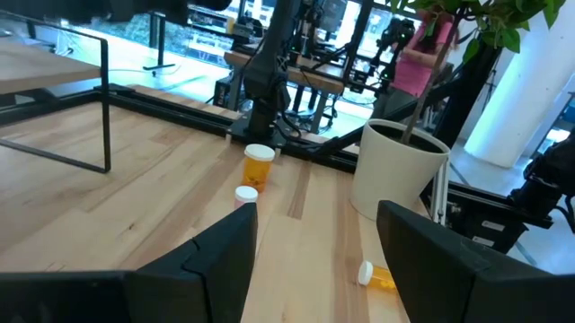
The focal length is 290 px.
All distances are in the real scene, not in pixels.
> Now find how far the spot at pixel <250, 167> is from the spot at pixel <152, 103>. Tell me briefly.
14.6 in or so.
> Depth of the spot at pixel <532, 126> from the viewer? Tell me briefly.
Approximately 133.9 in.
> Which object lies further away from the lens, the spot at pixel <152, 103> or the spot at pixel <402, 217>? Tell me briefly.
The spot at pixel <152, 103> is farther.
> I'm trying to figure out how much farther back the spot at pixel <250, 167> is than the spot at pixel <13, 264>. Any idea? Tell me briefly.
Close to 7.3 in.
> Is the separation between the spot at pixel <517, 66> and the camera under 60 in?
No.
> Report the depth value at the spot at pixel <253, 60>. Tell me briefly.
Close to 21.9 in.
